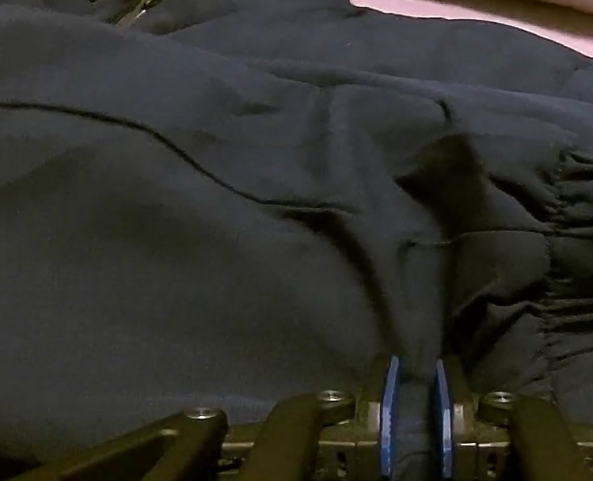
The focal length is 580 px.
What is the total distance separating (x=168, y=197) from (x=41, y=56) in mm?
88

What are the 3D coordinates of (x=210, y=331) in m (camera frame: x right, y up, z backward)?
(-0.022, -0.023, -0.150)

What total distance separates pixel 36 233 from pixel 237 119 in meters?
0.07

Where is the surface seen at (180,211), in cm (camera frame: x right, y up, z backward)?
(-3.3, 0.8, -16.7)

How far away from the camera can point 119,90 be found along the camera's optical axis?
194 millimetres

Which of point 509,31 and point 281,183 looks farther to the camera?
point 509,31

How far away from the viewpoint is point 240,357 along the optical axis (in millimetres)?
144

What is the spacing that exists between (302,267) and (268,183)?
1.27 inches

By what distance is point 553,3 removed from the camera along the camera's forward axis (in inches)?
14.90

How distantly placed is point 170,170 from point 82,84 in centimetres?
5.4

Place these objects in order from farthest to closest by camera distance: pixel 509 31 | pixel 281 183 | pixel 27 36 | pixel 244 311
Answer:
pixel 509 31, pixel 27 36, pixel 281 183, pixel 244 311

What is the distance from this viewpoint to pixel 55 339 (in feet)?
0.46

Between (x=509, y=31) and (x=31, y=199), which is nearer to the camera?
(x=31, y=199)

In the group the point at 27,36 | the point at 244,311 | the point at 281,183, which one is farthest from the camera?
the point at 27,36

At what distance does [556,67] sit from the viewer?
25.0cm

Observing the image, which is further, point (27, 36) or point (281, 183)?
point (27, 36)

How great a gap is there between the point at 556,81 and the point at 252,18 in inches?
5.82

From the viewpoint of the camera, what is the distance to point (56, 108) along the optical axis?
0.19 metres

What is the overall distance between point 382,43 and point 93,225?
6.59 inches

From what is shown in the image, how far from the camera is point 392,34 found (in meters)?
0.28

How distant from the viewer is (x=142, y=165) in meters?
0.17

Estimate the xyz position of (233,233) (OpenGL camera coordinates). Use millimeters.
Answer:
(-18, 2, -165)

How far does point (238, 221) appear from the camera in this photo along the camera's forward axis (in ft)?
0.55
